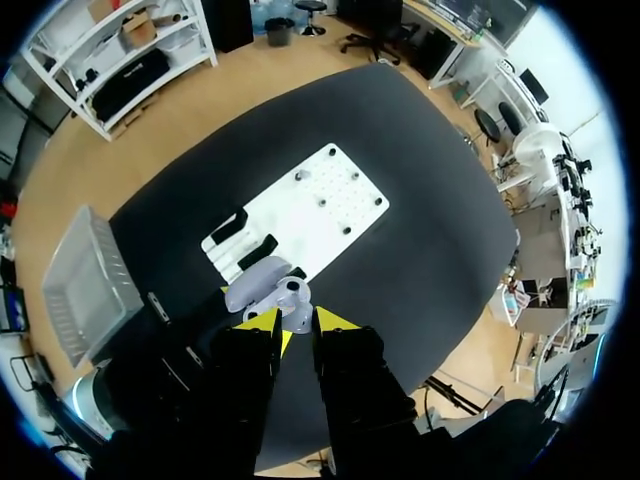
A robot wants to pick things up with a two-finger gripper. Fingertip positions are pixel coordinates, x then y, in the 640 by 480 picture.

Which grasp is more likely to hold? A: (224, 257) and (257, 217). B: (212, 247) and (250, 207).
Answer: B

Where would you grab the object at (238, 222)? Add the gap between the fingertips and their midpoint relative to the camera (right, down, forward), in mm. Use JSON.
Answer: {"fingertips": [[224, 219], [240, 238]], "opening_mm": 42, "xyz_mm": [-115, -7, 319]}

